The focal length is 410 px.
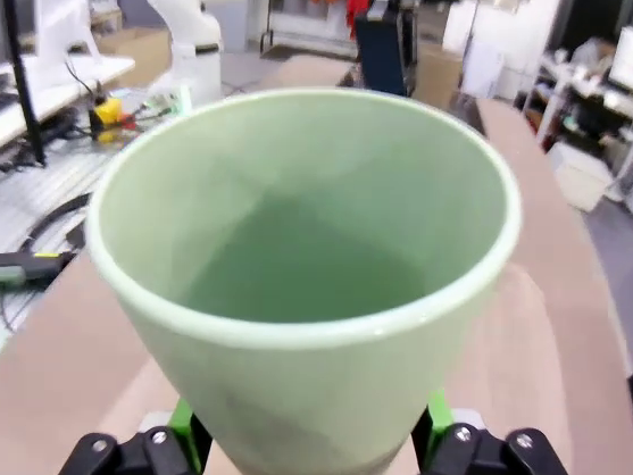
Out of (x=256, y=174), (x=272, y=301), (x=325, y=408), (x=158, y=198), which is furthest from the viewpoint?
(x=272, y=301)

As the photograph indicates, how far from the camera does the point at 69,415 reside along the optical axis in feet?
0.815

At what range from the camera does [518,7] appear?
3134mm

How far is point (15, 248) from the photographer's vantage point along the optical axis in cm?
55.8

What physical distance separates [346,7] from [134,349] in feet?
13.690

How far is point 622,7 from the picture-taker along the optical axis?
268.8cm

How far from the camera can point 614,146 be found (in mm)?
2479

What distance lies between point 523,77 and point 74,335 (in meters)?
4.281

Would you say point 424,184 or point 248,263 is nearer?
point 424,184

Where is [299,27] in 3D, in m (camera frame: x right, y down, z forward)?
(-0.166, -2.205, 3.957)

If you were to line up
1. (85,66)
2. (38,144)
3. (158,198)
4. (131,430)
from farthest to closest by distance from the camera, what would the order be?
(85,66), (38,144), (131,430), (158,198)

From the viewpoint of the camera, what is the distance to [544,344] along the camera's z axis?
1.171ft

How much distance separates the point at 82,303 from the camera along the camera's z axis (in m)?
0.331

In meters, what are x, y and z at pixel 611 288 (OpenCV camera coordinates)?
(1.615, 0.256, 1.837)

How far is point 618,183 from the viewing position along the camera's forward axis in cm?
254.2

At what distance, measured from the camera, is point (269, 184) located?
115 mm

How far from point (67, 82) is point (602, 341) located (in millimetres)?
1291

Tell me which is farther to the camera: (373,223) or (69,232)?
(69,232)

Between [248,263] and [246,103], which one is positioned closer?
[246,103]

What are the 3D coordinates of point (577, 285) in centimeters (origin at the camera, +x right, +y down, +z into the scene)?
(32.3, 5.6, 43.6)

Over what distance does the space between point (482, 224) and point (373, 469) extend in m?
0.070

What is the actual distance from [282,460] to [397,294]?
61mm

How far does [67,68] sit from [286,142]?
123.4 cm
